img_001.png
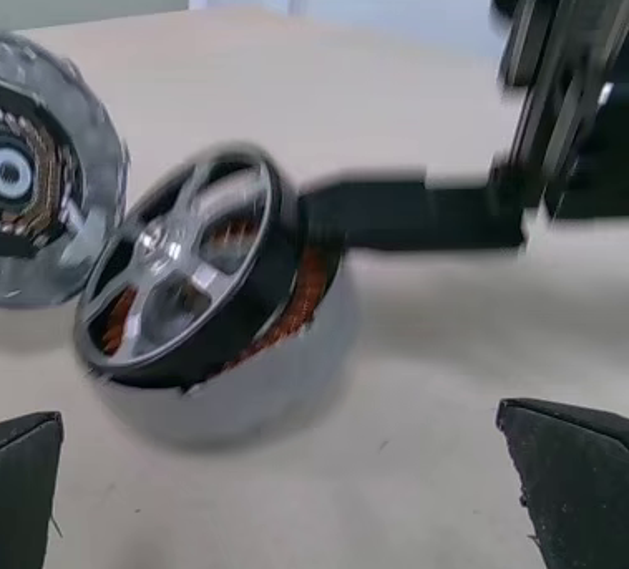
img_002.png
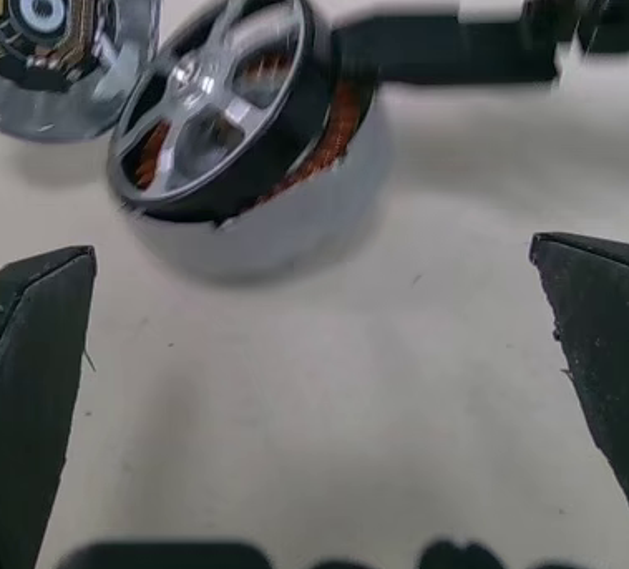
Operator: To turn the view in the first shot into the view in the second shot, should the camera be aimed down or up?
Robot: Down
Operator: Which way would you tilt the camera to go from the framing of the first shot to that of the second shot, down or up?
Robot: Down
